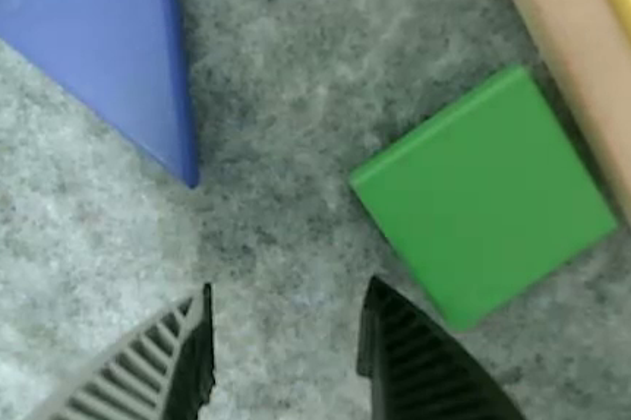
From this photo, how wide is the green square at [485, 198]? around 3.6 cm
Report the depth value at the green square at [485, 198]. around 11.9 cm
